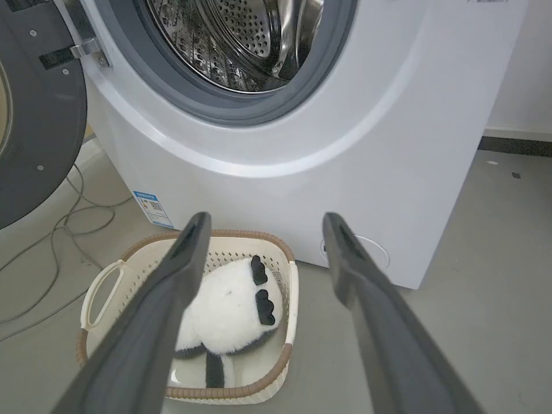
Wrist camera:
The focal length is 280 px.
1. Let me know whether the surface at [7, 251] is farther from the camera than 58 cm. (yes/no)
yes
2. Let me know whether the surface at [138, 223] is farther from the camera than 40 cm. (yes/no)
yes
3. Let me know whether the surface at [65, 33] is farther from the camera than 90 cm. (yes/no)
no
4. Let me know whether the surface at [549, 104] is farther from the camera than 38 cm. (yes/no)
yes
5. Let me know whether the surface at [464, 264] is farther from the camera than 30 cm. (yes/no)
yes
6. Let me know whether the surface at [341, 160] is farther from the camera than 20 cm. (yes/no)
yes
